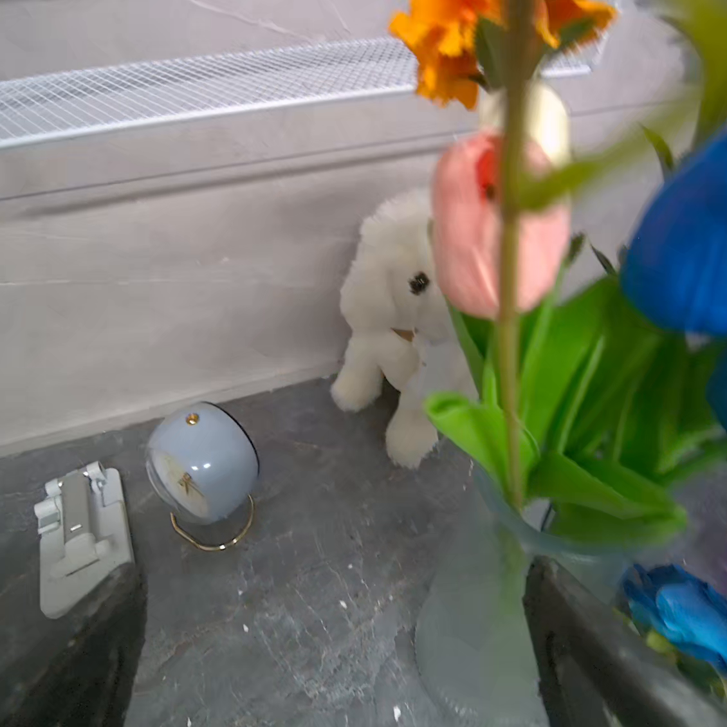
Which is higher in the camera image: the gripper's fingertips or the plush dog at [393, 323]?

the plush dog at [393, 323]

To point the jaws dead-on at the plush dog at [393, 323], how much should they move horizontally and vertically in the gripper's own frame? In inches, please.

right by 1.9, then down by 2.2

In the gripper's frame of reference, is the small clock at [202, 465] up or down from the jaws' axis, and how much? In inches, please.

down by 5.1

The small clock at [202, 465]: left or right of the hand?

left

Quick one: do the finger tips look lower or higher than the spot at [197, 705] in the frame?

higher

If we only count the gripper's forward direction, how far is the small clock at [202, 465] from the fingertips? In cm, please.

18.4

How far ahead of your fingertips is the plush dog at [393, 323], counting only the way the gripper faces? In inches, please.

10.2

